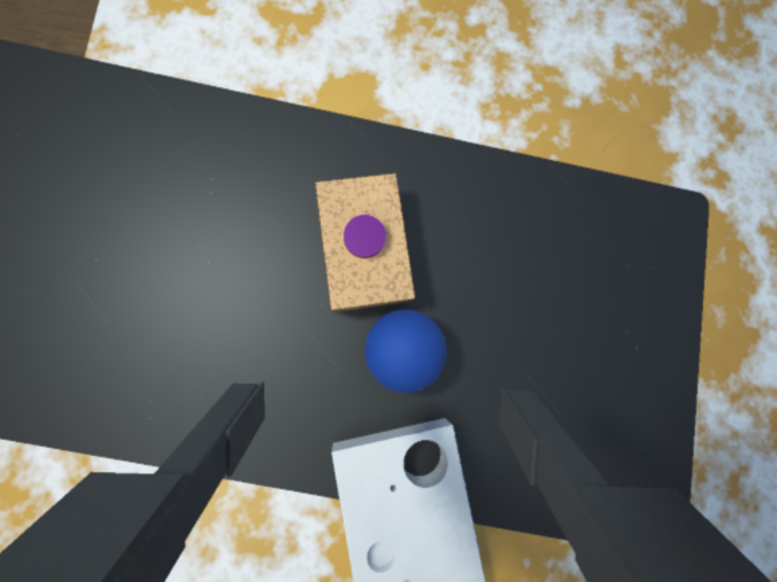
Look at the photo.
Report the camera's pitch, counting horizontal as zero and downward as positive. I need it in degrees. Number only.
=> 83
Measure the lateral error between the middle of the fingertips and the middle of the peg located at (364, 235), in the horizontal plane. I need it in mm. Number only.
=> 86
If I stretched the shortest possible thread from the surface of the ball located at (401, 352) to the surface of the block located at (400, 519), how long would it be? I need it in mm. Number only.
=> 29
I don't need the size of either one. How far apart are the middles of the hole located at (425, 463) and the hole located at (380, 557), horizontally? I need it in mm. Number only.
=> 65
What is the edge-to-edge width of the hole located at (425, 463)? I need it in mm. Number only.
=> 31
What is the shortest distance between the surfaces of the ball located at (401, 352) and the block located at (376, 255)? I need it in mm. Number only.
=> 6
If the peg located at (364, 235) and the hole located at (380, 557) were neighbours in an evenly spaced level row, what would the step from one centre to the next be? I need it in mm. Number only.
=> 210
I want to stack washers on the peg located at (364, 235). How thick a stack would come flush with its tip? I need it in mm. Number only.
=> 10
